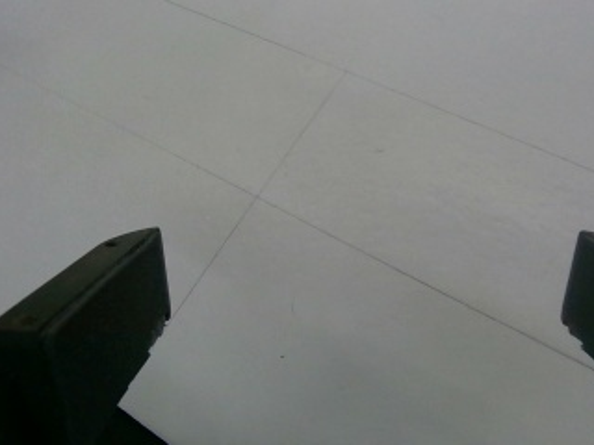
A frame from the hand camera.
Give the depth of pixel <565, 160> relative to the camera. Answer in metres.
0.193 metres, roughly.
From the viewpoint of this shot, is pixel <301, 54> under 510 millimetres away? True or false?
True
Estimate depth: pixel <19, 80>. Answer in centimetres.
It's about 25.3 centimetres away.
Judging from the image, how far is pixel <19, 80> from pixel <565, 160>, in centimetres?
Straight line: 31.2 centimetres.
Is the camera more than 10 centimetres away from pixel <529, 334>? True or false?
True
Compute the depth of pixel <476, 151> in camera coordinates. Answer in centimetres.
I'd say 20.2 centimetres.
